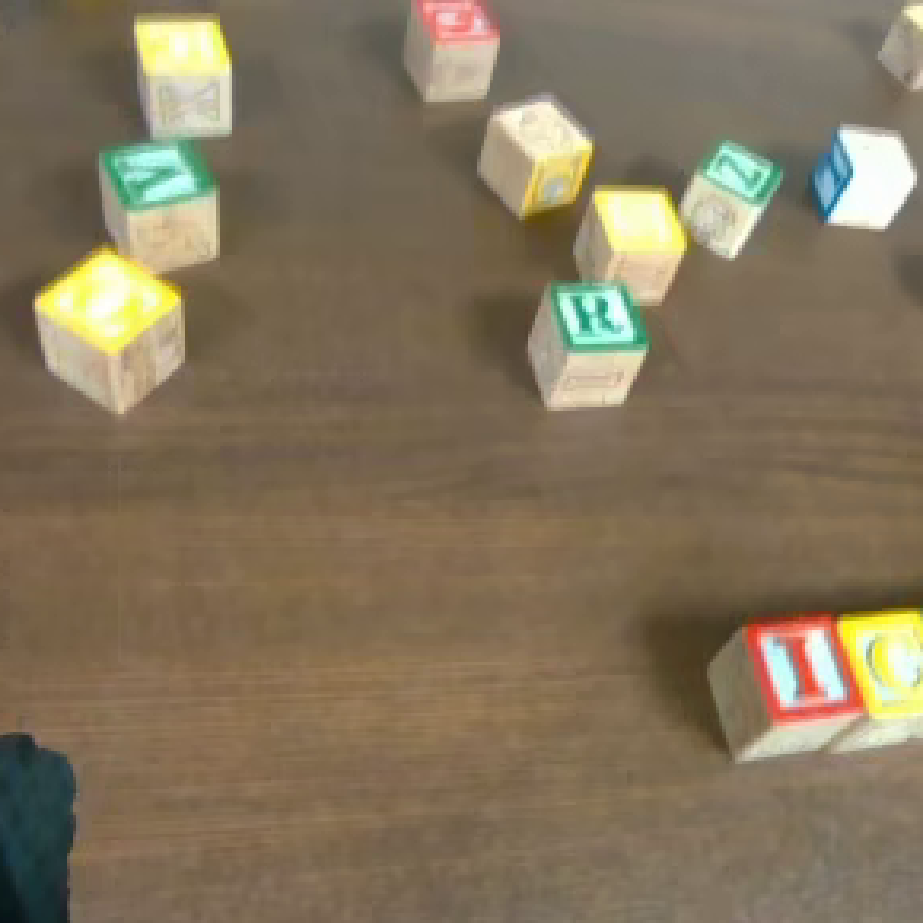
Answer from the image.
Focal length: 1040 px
1. If this photo were printed across a two-page spread, which page would the small green-faced cube at (163, 214) be on, right or left?
Left
2. If you pull the small green-faced cube at (163, 214) toward the centre of the photo, on which side of it are you, right or left?
Right
